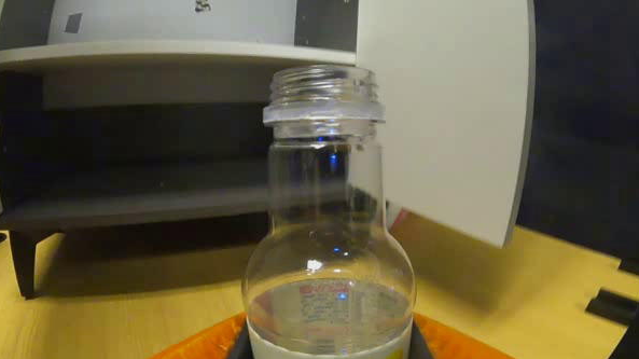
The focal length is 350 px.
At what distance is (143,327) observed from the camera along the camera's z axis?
11.82 inches

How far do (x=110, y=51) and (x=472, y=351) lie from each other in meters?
0.382

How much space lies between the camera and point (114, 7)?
18.16 inches

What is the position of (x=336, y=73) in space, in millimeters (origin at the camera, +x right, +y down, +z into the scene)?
(5, -34, 94)

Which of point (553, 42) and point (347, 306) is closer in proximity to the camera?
point (347, 306)

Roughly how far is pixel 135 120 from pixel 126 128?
0.074 feet

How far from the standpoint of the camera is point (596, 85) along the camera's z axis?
0.754 metres

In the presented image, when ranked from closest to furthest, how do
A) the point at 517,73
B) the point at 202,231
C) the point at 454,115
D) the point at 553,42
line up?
the point at 517,73, the point at 454,115, the point at 202,231, the point at 553,42

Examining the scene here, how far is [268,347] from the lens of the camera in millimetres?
101

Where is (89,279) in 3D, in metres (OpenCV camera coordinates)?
(-0.305, 0.153, 0.366)

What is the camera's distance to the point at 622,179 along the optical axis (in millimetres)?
749

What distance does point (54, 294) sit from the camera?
31.4 centimetres

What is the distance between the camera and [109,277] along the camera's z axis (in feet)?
1.247

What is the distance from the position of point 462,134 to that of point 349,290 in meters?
0.225

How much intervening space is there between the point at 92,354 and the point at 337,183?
329 mm

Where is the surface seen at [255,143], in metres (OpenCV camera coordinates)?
(-0.117, -0.073, 0.619)

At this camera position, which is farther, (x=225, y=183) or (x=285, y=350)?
(x=225, y=183)

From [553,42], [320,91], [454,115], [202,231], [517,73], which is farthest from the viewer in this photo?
[553,42]

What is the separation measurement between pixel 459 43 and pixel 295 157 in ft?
0.805

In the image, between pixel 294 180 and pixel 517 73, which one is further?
pixel 517 73

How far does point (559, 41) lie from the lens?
0.786 meters

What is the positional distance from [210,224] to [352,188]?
1.745ft

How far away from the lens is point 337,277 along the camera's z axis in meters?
0.097
